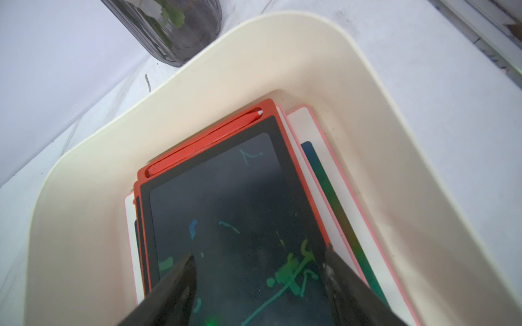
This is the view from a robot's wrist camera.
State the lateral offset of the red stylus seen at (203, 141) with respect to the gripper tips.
left 5.0 cm
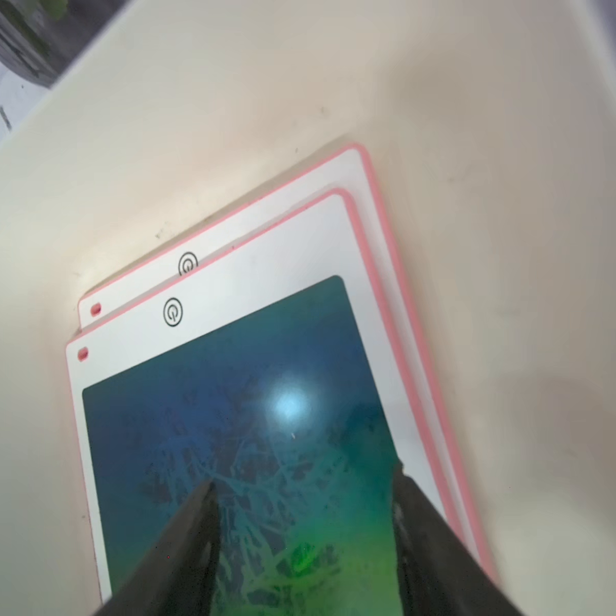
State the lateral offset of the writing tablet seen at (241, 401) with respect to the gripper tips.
left 2.9 cm
